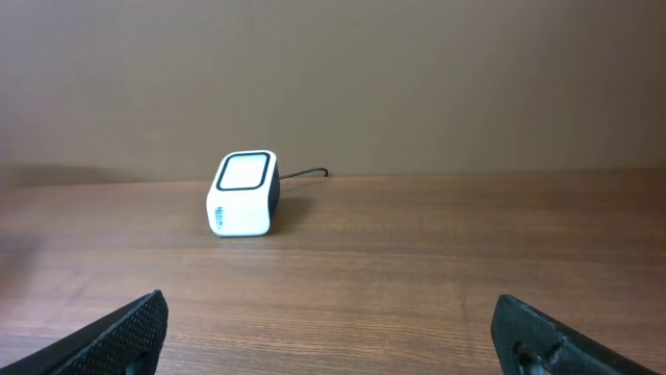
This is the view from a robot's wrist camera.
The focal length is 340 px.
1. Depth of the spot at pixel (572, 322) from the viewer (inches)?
11.9
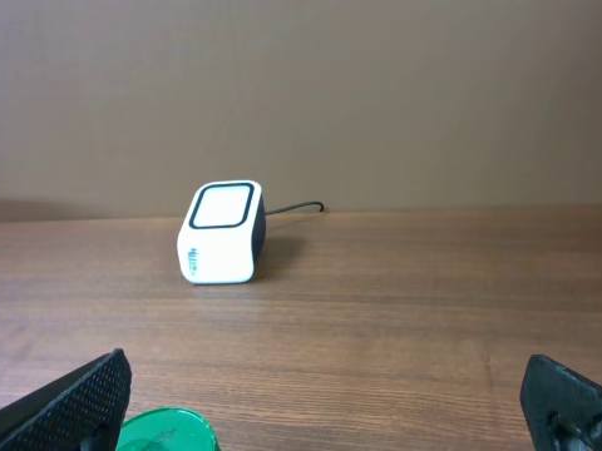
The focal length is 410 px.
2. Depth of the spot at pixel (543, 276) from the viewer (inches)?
16.7
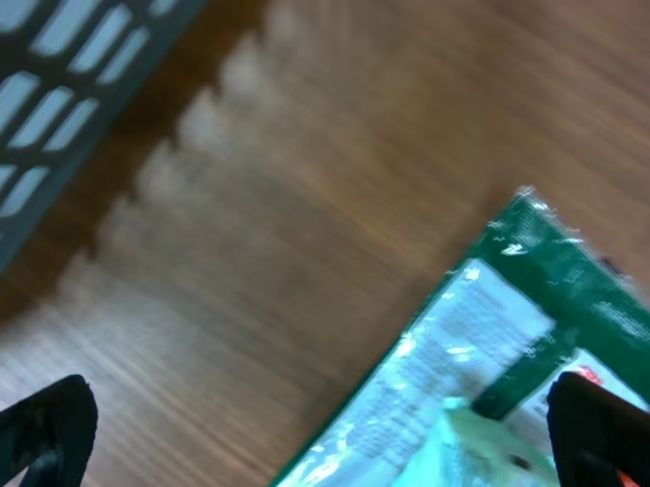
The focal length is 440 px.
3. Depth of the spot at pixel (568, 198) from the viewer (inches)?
9.3
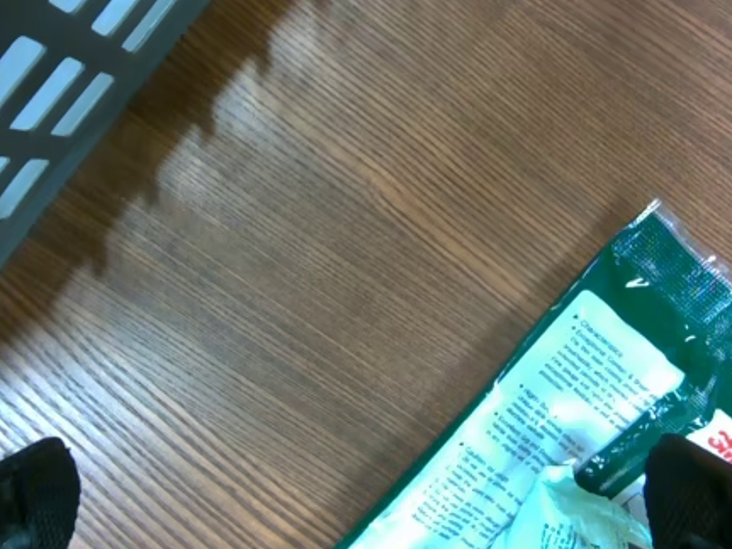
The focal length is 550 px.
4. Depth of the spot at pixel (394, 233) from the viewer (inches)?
9.3
